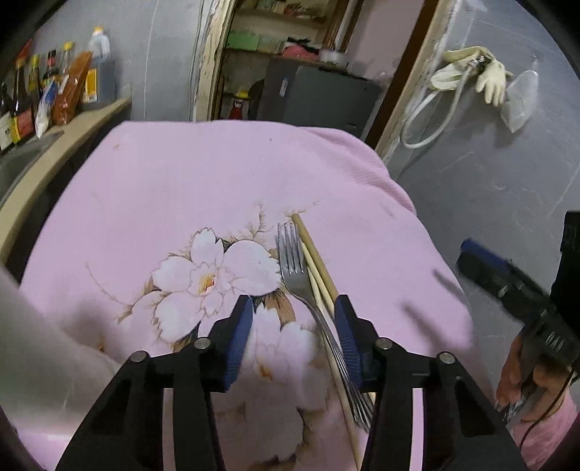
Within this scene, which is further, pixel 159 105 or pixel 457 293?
pixel 159 105

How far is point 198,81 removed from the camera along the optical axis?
46.6cm

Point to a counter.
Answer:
(65,145)

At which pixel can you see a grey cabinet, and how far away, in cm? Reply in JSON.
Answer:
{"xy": [319, 98], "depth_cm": 90.4}

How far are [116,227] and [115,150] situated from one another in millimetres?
158

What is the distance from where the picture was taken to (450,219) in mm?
666

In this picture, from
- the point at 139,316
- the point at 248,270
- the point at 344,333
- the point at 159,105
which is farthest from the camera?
the point at 159,105

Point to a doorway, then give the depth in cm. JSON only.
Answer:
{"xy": [290, 65], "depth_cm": 81.7}

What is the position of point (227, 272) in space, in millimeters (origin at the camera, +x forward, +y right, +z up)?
(163, -48, -21)

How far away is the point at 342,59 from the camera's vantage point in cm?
98.3

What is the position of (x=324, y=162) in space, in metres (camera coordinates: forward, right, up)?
(0.307, 0.048, 0.119)

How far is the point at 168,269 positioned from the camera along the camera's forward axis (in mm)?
150

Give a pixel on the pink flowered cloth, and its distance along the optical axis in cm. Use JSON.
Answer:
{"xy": [174, 188], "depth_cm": 20.4}

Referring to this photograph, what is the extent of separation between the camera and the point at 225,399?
4.08 inches

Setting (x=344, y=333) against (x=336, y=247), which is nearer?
(x=344, y=333)

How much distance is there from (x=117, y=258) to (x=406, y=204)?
14.17 inches

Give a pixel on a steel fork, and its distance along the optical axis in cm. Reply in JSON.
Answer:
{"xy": [295, 270], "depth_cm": 18.4}

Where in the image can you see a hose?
(457, 95)

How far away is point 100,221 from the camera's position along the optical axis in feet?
0.505

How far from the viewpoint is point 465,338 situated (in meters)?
0.171

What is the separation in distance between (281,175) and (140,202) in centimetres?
16.6

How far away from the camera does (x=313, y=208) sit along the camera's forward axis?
242 millimetres

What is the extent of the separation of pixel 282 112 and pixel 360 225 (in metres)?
0.941
